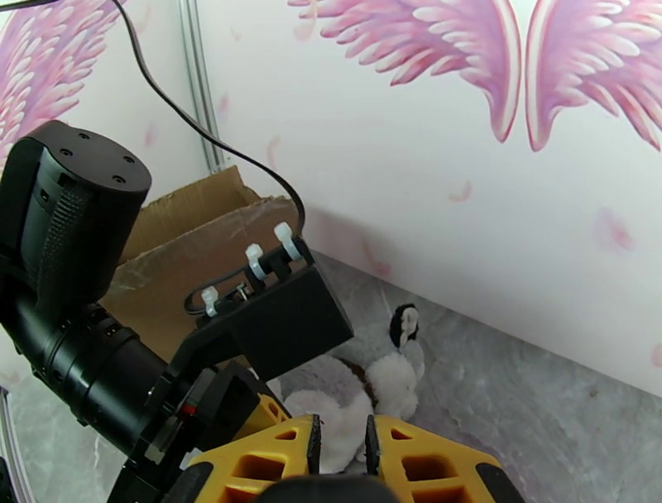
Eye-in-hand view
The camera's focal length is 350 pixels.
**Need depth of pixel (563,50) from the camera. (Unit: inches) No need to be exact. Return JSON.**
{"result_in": 9}

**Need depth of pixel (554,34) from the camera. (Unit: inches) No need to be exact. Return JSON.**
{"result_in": 9}

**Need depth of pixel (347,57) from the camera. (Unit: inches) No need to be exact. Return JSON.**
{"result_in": 16}

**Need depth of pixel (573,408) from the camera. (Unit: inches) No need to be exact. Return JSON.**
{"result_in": 13}

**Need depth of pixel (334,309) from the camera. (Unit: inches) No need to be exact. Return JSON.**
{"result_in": 5}

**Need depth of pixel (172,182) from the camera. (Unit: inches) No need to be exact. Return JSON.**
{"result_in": 26}

